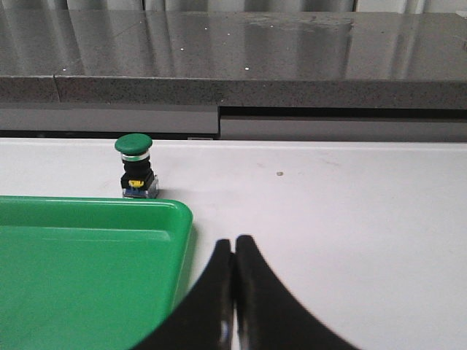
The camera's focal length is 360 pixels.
Straight-line range from the fingertips to the green tray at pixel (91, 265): 256 mm.
To bring the tool in line with the green button, nudge it left.
In this image, the depth of the green button is roughly 371 mm.
